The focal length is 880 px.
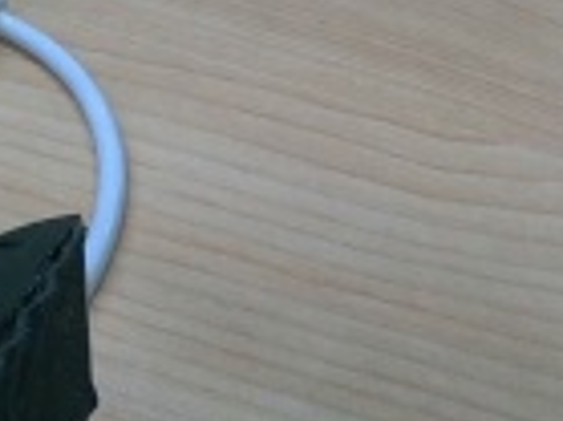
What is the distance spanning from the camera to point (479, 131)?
0.634ft

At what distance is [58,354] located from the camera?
88 mm

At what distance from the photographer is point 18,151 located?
0.183 meters

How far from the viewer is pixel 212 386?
5.83 inches

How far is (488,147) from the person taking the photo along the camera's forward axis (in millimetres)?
190

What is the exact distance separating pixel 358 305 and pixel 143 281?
0.130 feet

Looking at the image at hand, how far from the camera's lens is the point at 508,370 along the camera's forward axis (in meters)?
0.153

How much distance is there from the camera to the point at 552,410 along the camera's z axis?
0.148 meters

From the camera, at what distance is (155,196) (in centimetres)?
17.6

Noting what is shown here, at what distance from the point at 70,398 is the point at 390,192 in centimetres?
10.1

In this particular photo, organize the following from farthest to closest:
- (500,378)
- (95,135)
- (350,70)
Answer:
(350,70), (95,135), (500,378)

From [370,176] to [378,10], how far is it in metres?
0.059

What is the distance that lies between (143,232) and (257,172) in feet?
0.090

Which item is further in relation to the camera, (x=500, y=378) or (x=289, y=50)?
(x=289, y=50)

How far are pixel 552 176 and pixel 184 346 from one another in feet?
0.283

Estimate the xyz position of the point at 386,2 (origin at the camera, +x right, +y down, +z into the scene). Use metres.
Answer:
(0.027, -0.053, 0.224)

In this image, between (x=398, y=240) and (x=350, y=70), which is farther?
(x=350, y=70)

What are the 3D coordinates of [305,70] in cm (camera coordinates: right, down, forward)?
(0.6, -3.2, 20.5)

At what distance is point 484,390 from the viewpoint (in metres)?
0.150

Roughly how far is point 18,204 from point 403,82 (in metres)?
0.090

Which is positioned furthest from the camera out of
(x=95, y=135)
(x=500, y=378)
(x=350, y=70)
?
(x=350, y=70)

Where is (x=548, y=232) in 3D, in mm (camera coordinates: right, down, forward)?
(53, 4, 175)

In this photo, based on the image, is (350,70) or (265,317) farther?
(350,70)
